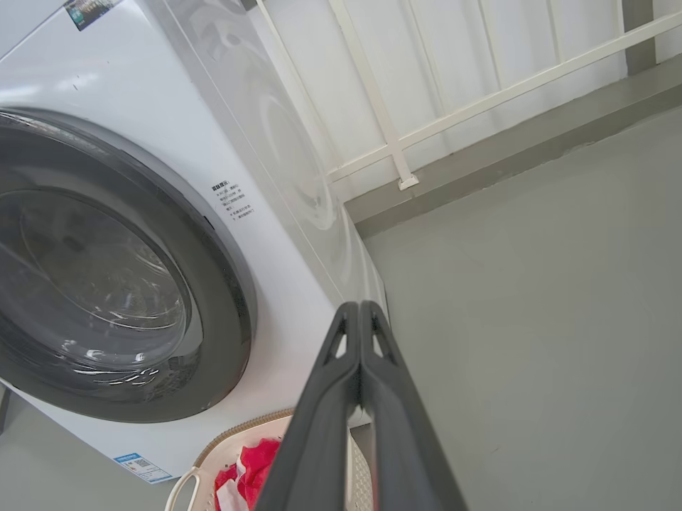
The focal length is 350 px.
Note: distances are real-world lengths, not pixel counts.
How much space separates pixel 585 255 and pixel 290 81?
3.592ft

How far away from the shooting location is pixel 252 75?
0.58 m

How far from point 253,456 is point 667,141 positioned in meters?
1.37

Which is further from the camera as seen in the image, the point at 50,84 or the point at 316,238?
the point at 316,238

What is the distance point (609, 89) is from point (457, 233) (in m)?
0.83

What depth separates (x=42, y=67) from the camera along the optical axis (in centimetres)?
36.9

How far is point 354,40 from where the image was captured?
1165 mm

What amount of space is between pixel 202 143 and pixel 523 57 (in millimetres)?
1336

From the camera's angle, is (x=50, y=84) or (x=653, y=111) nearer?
(x=50, y=84)

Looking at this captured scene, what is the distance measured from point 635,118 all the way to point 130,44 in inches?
56.63

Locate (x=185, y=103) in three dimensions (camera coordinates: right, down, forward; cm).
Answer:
(-16.6, -16.0, 38.2)

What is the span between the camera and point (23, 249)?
52.4 cm

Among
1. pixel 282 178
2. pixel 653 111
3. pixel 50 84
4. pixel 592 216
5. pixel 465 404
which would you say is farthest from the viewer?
pixel 653 111

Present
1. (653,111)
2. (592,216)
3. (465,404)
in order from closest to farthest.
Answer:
(465,404)
(592,216)
(653,111)

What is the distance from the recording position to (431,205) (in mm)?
1314

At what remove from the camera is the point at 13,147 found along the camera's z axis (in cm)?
37.0

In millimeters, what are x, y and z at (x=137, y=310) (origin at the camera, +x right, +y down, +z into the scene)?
(-343, 93, 580)

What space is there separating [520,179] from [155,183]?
1188mm

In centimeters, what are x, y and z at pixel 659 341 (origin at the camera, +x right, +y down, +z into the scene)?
(52.2, 14.0, 53.7)

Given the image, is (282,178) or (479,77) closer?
(282,178)

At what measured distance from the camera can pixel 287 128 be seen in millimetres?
667

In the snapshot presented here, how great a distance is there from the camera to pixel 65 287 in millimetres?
569

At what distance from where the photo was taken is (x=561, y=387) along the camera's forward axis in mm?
553
